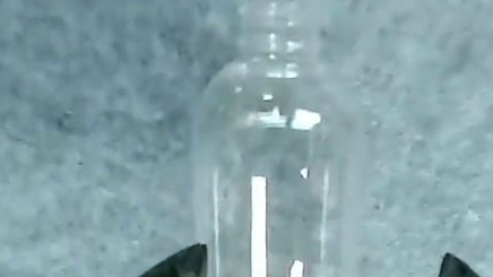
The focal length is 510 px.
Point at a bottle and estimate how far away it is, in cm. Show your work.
Location: (275, 132)
Endpoints: (196, 213), (352, 213)
Size in pixels = 352 - 196 = 156 px
True size ≈ 4.6 cm
Depth = focal length × true size / size in pixels = 510 × 4.6 / 156 = 15.0 cm
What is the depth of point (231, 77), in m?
0.14
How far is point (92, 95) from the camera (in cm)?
13.8
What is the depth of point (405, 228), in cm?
15.3
